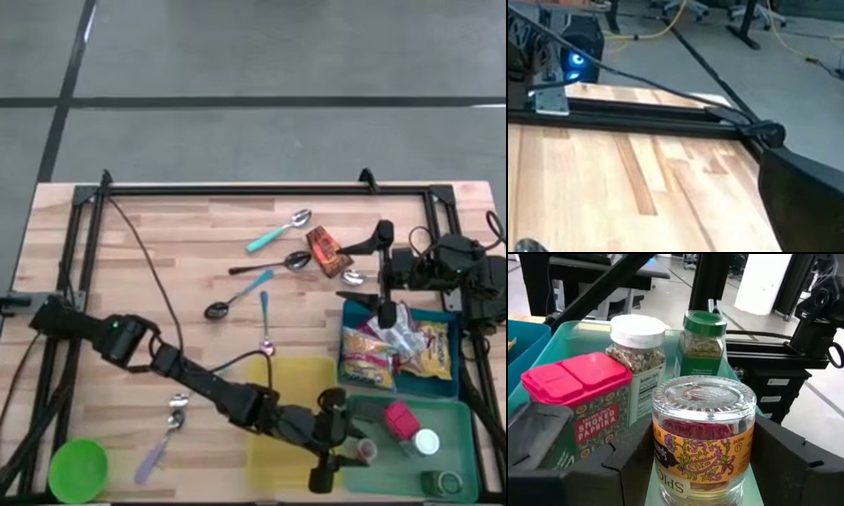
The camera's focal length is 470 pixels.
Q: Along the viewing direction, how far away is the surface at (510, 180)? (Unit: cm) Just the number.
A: 55
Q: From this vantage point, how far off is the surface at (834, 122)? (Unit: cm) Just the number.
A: 336
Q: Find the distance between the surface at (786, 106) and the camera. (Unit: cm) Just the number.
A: 343
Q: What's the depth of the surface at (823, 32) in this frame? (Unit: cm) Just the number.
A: 533
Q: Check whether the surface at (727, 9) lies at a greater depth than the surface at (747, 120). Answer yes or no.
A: Yes.
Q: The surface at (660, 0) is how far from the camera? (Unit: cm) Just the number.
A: 491
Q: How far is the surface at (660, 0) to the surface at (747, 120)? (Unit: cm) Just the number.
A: 430
